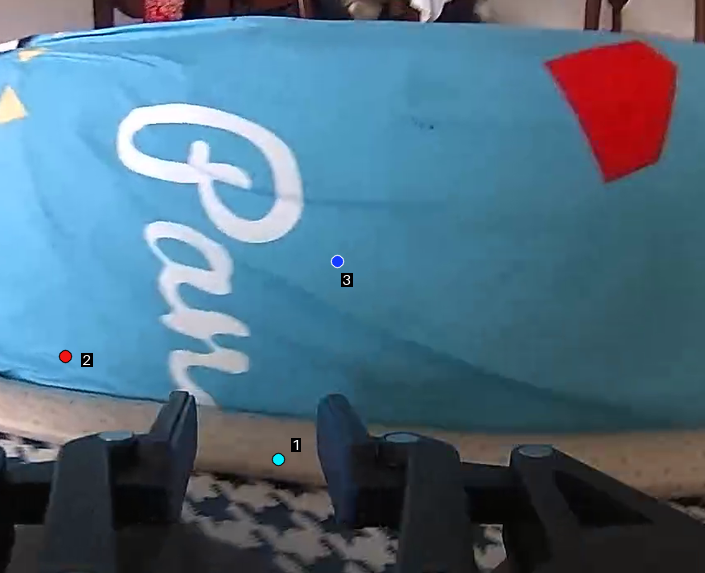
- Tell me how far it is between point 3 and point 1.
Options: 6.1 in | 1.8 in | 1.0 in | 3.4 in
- 3.4 in
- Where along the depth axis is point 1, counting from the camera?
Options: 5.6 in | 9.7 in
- 9.7 in
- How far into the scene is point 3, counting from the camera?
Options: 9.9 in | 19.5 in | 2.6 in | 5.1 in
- 9.9 in
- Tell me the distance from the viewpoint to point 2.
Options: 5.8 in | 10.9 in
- 10.9 in
